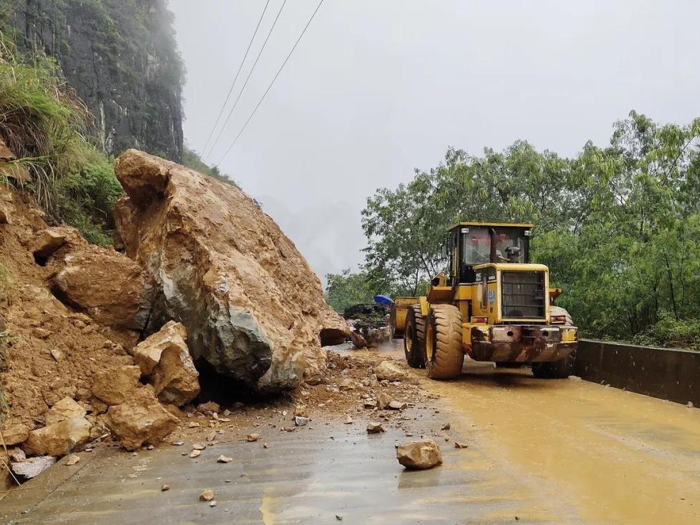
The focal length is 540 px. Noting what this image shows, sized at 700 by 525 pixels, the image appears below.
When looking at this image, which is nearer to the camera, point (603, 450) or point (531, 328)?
point (603, 450)

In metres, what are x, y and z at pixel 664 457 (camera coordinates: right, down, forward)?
(2.68, 1.66, 4.55)

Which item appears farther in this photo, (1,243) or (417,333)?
(417,333)

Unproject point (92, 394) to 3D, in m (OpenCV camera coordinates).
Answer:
(-2.48, 1.27, 5.17)

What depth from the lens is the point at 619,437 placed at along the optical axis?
5.22 metres

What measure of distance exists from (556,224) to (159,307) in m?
14.1

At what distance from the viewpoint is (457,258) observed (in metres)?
10.1

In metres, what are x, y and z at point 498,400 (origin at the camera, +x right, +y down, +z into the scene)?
(2.04, 1.89, 7.34)

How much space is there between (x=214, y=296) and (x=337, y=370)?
360 cm

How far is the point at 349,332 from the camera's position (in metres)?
10.1

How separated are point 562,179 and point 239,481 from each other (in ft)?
54.8

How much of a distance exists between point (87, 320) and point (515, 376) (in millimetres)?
7162

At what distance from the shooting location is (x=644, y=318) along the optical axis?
9904mm

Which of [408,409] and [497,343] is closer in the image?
[408,409]

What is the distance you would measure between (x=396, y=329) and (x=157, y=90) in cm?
3857

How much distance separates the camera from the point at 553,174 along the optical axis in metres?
17.7

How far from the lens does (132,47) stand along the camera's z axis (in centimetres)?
4099

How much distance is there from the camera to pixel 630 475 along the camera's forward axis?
4.07 m

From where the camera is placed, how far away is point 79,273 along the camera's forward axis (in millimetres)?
6238

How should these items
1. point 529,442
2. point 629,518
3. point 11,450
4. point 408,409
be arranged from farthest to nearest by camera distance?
point 408,409, point 529,442, point 11,450, point 629,518

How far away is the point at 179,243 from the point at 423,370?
574cm

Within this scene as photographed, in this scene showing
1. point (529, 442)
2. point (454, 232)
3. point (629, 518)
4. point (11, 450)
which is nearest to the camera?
point (629, 518)

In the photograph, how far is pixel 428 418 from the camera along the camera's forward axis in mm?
6062
